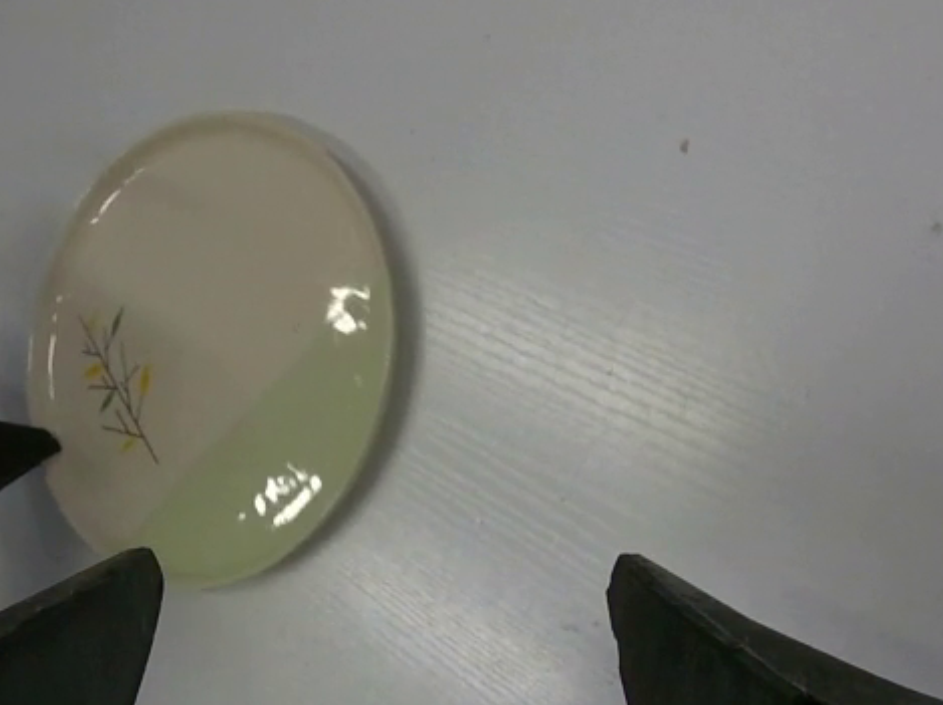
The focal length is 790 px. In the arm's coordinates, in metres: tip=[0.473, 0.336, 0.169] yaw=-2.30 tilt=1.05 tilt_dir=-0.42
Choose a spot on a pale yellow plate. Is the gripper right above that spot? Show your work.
Pale yellow plate: pixel (214, 354)
Going straight down, the gripper lands at: (590, 562)
Offset right in the picture: about -0.165 m
Offset up in the picture: about 0.090 m
Picture right, in the arm's axes = (cos(yaw), sin(yaw)) = (cos(-2.30), sin(-2.30)) = (-0.666, -0.746)
Picture up, in the arm's axes = (-sin(yaw), cos(yaw)) = (0.746, -0.666)
Move = offset right * picture right + offset up * picture up = -0.165 * (-0.666, -0.746) + 0.090 * (0.746, -0.666) = (0.177, 0.063) m
New position = tip + move = (0.473, 0.336) + (0.177, 0.063) = (0.650, 0.399) m
Distance to move = sqrt(0.177^2 + 0.063^2) = 0.188 m
Lined up (within 0.02 m)? 0.188 >= 0.02, so no
